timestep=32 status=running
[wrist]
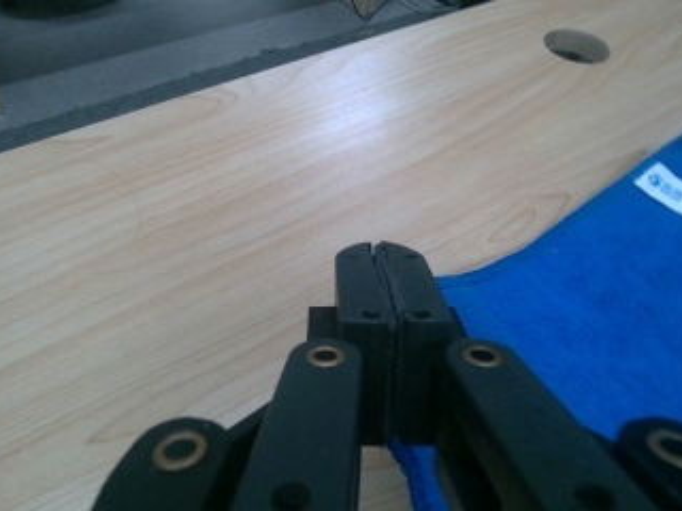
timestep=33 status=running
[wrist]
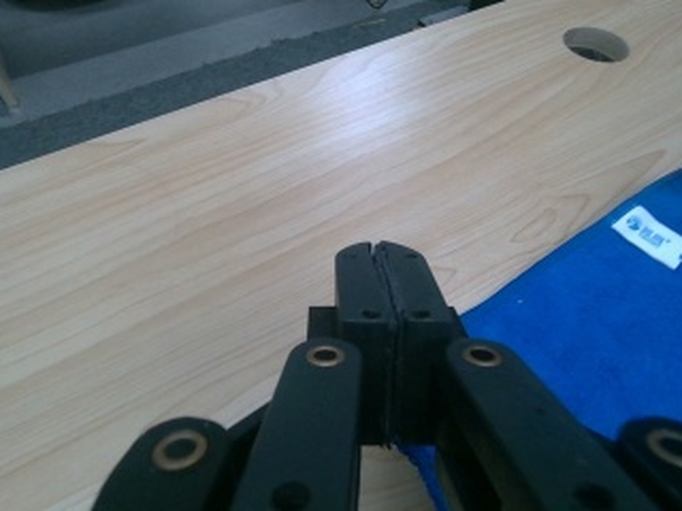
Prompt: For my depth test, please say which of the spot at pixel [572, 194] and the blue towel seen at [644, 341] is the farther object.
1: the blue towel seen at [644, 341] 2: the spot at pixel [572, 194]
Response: 2: the spot at pixel [572, 194]

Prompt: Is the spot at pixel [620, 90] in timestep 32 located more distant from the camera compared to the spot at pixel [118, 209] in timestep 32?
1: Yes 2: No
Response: 1: Yes

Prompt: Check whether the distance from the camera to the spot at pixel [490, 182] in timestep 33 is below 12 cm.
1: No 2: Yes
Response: 1: No

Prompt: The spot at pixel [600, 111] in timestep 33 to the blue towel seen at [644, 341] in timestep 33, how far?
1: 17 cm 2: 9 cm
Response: 1: 17 cm

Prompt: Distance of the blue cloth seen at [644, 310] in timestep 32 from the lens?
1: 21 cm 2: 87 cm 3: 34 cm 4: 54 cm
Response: 1: 21 cm

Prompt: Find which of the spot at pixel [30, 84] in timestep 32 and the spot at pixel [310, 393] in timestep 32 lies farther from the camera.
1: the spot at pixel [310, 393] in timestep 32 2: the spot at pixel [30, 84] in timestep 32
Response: 2: the spot at pixel [30, 84] in timestep 32

